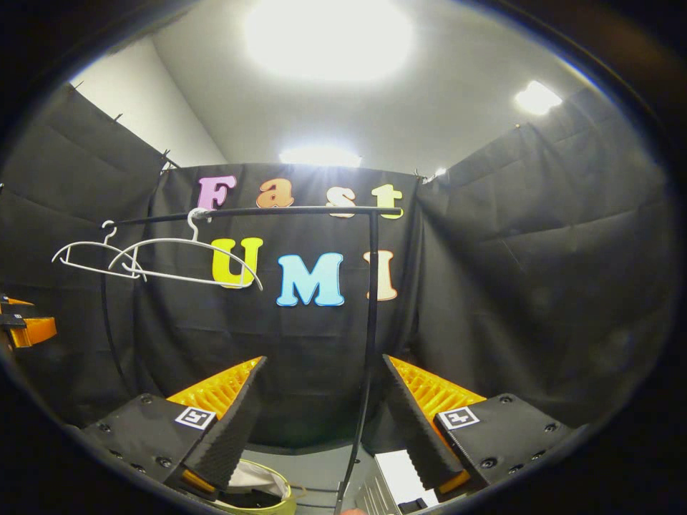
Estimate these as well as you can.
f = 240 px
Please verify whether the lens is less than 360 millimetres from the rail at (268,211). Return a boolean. False
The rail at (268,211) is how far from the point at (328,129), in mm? About 2652 millimetres
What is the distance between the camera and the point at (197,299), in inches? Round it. About 40 inches
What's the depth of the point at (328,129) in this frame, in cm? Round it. About 249 centimetres
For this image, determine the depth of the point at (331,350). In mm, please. About 1059 millimetres
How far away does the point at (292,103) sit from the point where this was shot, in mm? About 2010 millimetres
